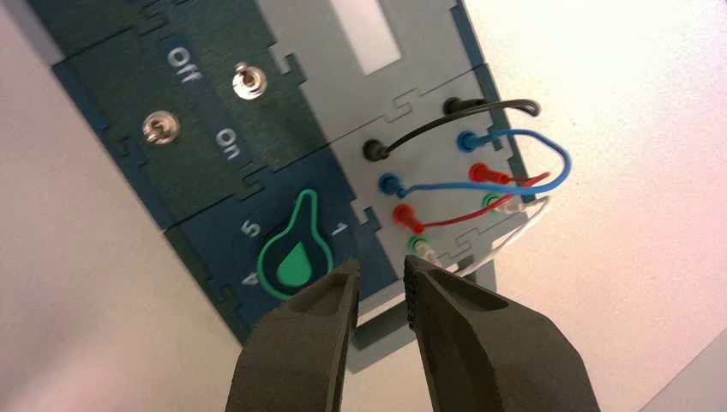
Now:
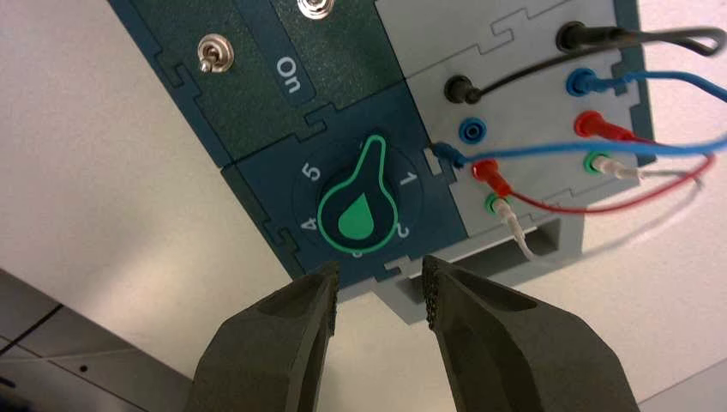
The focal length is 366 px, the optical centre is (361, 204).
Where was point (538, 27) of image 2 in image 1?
[429, 101]
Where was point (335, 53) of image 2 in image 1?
[269, 125]
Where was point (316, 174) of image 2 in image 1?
[255, 230]
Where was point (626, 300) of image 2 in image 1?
hidden
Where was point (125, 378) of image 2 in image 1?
out of view
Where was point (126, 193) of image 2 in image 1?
[51, 272]
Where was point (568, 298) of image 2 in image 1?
hidden
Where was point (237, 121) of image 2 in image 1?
[180, 185]
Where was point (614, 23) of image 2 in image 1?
[482, 97]
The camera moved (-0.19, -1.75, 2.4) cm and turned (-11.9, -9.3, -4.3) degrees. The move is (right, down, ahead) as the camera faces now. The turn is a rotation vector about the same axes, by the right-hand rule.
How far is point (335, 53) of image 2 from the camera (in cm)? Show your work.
In image 1: (269, 125)
Lens distortion: small
Corrected for the turn = (269, 125) rotated by (11.9, 9.3, 4.3) degrees = (335, 39)
Disparity in y = 39 - 53 = -14 px
Pixels from centre = 39 - 204 = -165 px
Depth = (focal length * move down - pixels from centre * move ahead) / disparity = (366 * (-1.75) - (-165) * 2.4) / (-14) = (-640.5 - (-396)) / (-14) = -244.5 / (-14) = 17.5 cm
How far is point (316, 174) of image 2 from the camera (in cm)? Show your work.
In image 1: (255, 230)
Lens distortion: small
Corrected for the turn = (255, 230) rotated by (11.9, 9.3, 4.3) degrees = (318, 148)
Disparity in y = 148 - 174 = -26 px
Pixels from centre = 148 - 204 = -56 px
Depth = (focal length * move down - pixels from centre * move ahead) / disparity = (366 * (-1.75) - (-56) * 2.4) / (-26) = (-640.5 - (-134.4)) / (-26) = -506.1 / (-26) = 19.5 cm
